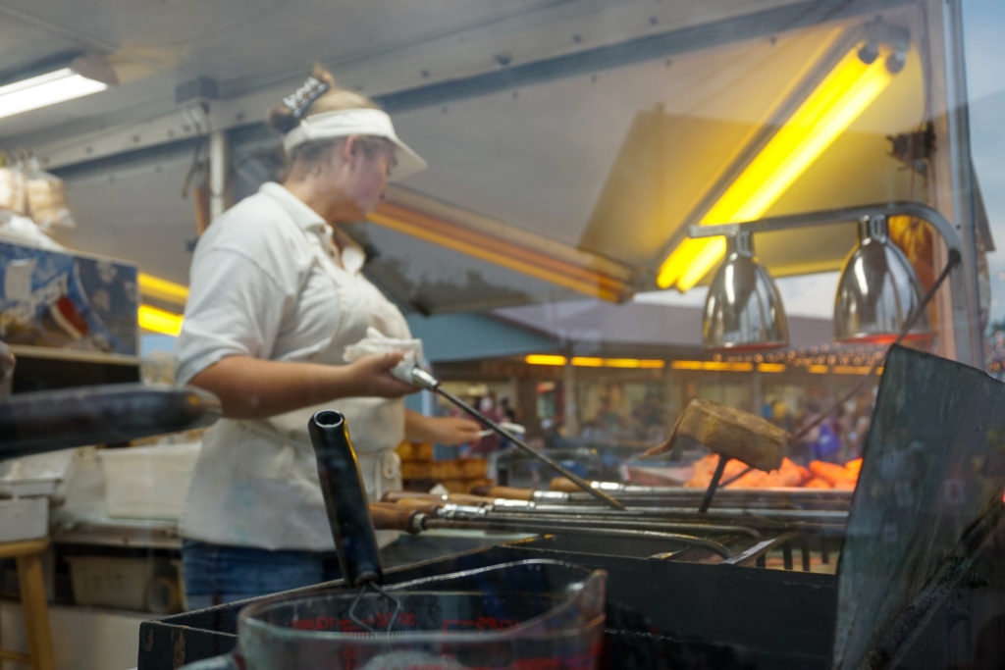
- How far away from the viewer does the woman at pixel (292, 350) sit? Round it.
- ~7 ft
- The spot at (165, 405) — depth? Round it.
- ~3 ft
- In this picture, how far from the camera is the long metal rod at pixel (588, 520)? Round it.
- ~6 ft
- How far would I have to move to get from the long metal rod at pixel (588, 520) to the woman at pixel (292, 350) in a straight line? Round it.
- ~2 ft
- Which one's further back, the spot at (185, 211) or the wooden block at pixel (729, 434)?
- the spot at (185, 211)
